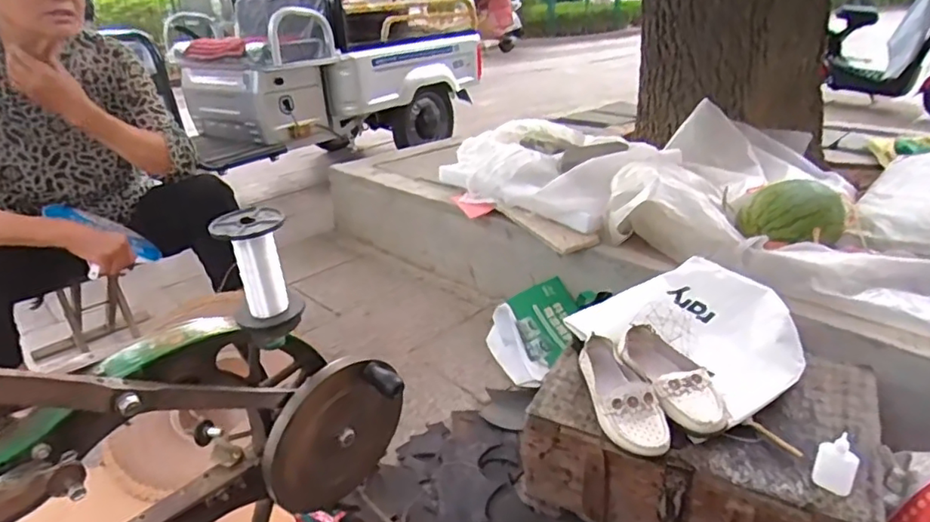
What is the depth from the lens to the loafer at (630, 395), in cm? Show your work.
Opposite edges: (593, 334), (648, 456)
Physical size across the line of sight ≈ 21.5 cm
Size in the image = √((648 − 593)² + (456 − 334)²) = 134 px
Focal length ≈ 580 px
Depth = focal length × physical size / size in the image = 580 × 21.5 / 134 = 93.1 cm
